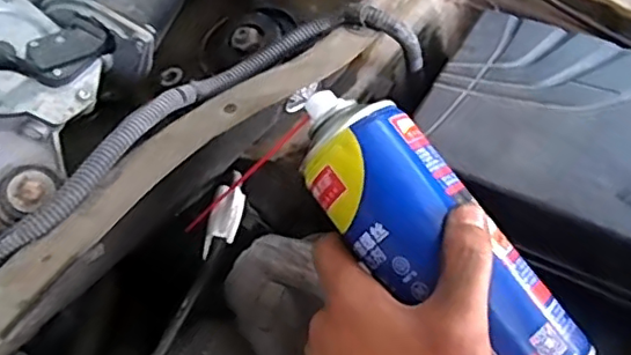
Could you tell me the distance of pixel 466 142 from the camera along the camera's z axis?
406mm

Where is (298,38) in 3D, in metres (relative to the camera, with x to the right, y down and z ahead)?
(-0.011, -0.091, 0.422)

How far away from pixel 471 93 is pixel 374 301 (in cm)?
19.0

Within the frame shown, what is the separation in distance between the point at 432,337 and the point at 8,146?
230 mm

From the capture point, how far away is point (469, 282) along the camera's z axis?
27.6cm

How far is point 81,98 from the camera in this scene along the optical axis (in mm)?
339

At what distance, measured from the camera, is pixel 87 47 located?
337mm

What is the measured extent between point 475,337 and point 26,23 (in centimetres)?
27.4

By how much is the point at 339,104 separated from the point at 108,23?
0.13 meters

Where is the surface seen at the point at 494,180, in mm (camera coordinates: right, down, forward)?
(108, 2, 388)

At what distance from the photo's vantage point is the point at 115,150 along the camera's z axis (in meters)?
0.34

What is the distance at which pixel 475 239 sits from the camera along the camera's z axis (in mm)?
284

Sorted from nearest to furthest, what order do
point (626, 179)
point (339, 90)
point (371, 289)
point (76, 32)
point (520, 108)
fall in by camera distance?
point (371, 289), point (76, 32), point (626, 179), point (520, 108), point (339, 90)

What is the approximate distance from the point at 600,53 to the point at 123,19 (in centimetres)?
31.2

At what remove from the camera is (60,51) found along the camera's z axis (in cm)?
33.0

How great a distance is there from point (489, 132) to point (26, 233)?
0.889ft

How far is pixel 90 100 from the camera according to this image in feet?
1.12

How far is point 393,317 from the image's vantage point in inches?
11.41

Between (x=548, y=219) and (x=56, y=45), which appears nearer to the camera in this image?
(x=56, y=45)

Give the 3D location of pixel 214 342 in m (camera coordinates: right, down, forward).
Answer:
(-0.057, 0.094, 0.375)

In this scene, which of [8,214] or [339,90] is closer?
[8,214]

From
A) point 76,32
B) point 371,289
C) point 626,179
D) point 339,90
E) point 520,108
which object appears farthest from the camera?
point 339,90
